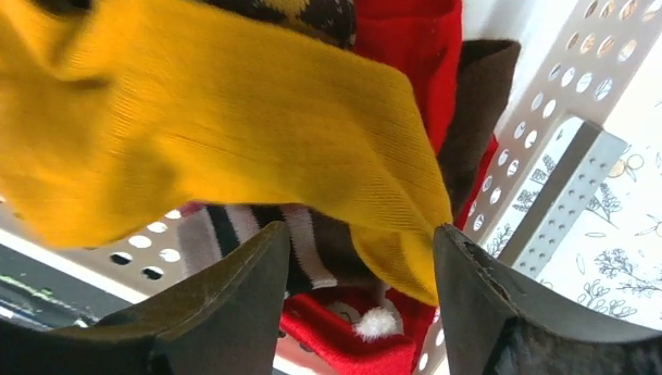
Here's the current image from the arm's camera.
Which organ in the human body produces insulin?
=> The pancreas
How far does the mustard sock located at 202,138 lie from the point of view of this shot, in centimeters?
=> 13.7 cm
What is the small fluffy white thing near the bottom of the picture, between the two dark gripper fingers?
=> A fuzzy white pom-pom
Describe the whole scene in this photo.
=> A gripper with two dark fingers is positioned over a light-coloured perforated basket holding fabric items. A mustard-yellow piece of fabric stretches across the top, with red, dark and striped fabrics around it. To the right of the basket is a white surface with a dark line-drawn plant pattern.
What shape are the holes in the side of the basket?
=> Round or oval
